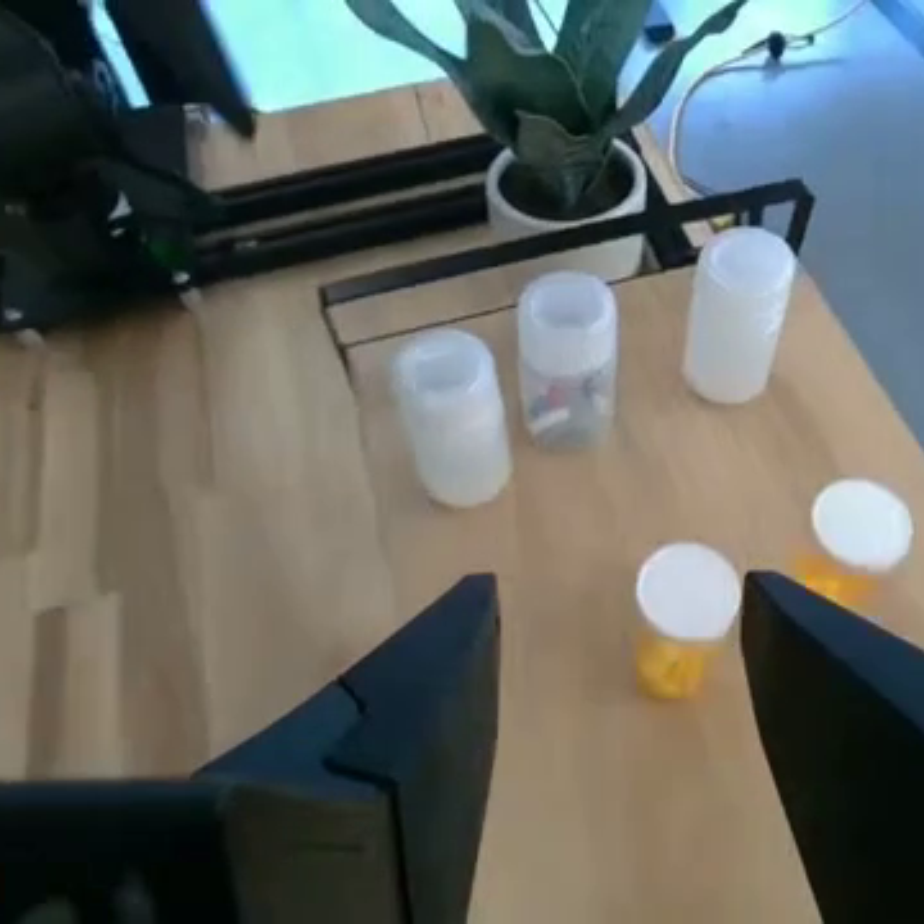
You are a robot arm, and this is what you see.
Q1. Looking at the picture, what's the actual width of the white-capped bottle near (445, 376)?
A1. 3.1 centimeters.

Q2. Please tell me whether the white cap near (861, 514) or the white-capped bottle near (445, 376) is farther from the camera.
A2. The white-capped bottle.

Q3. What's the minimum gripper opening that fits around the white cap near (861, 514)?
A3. 2.7 centimeters.

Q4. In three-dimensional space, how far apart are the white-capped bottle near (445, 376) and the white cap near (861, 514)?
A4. 12.8 centimeters.

